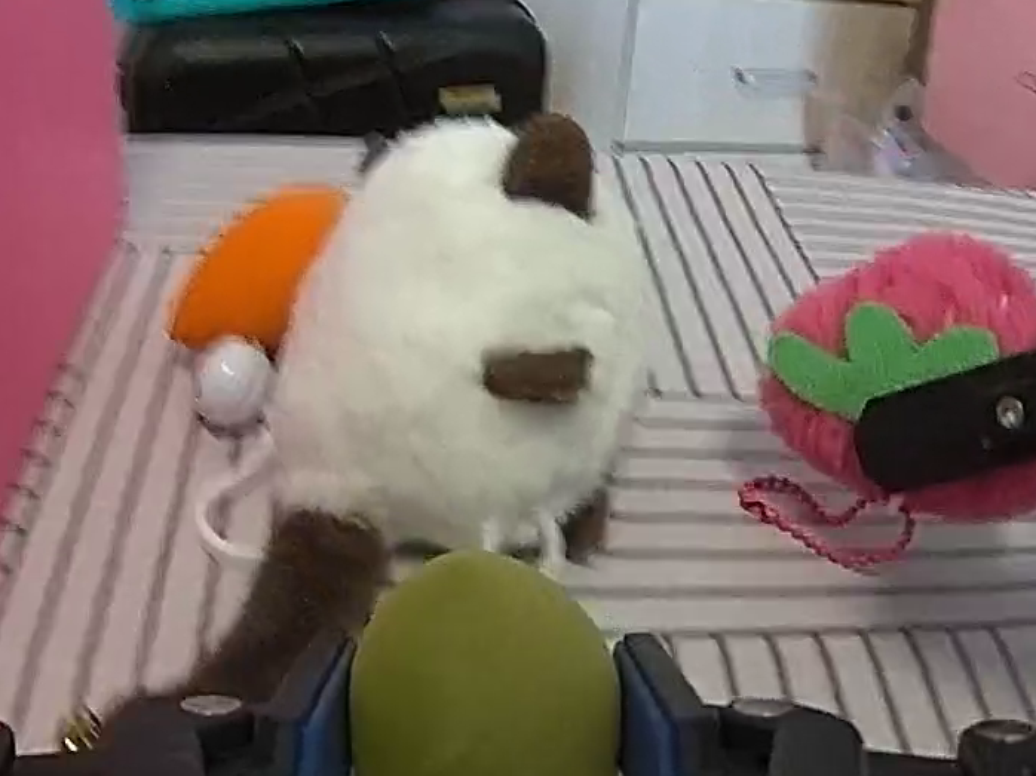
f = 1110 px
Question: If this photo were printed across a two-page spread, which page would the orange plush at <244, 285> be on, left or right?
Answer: left

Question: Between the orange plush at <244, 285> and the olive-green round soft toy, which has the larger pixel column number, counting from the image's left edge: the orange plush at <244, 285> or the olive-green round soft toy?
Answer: the olive-green round soft toy

